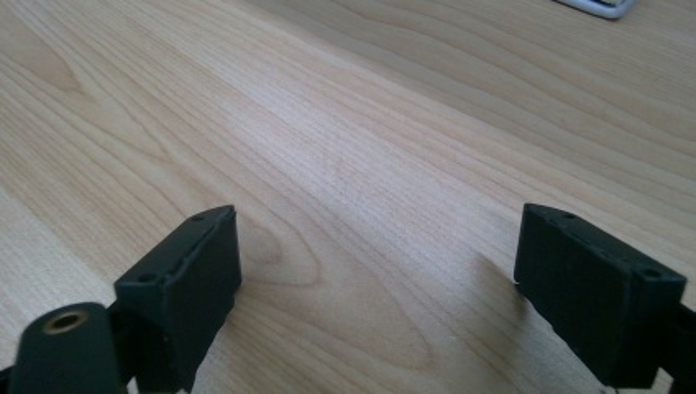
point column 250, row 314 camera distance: 10.2 centimeters
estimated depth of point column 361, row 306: 10.4 centimeters
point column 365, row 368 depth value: 9.6 centimeters
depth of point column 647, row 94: 15.0 centimeters
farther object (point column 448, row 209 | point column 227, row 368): point column 448, row 209
